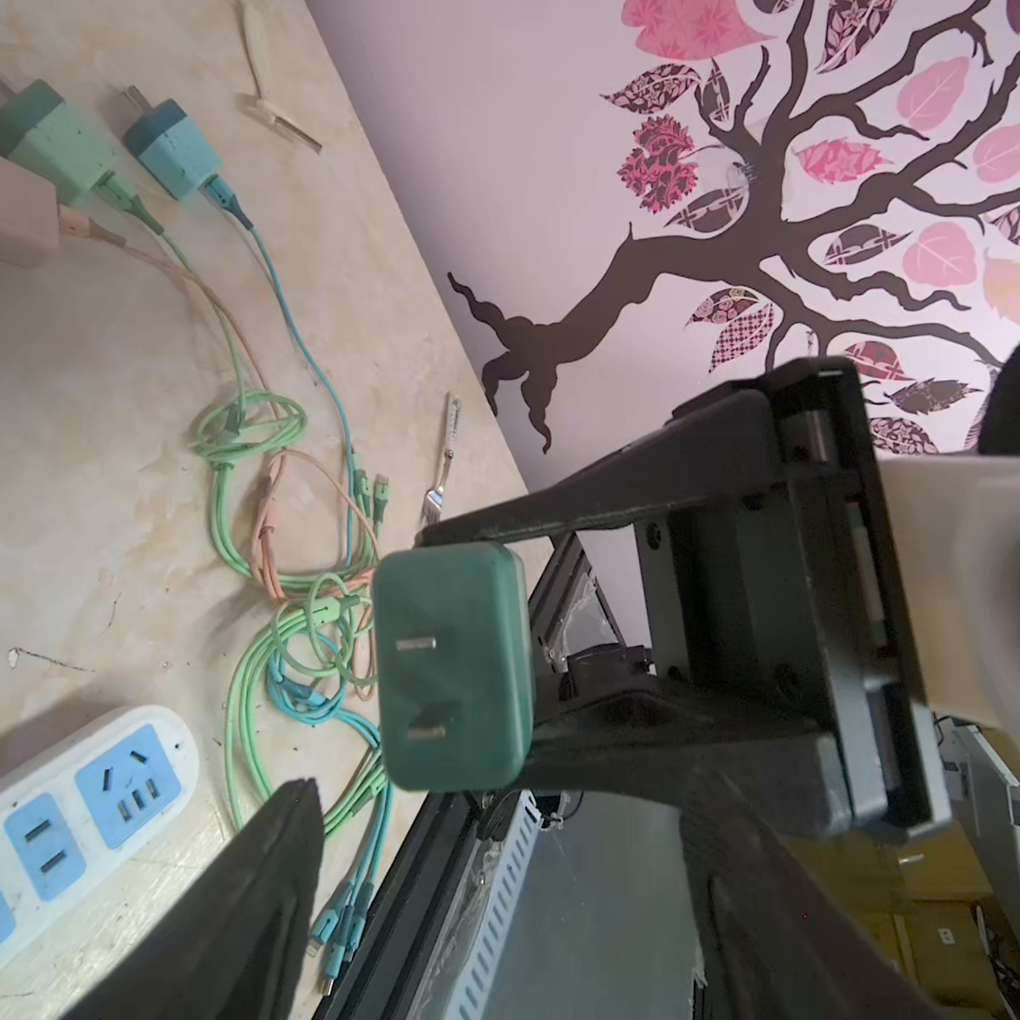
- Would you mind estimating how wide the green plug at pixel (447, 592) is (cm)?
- around 2.8 cm
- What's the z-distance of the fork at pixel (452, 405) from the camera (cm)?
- around 61.4 cm
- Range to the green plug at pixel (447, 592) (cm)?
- around 10.3 cm
